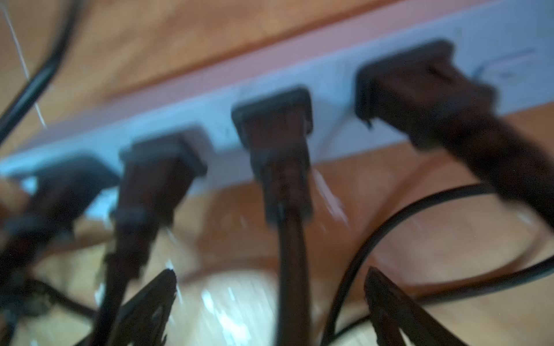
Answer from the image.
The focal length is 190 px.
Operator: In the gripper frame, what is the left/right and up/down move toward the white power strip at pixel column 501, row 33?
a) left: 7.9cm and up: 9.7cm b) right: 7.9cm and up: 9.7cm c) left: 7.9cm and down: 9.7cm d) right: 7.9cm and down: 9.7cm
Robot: b
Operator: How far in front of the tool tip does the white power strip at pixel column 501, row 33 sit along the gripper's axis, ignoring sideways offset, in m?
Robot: 0.017m.
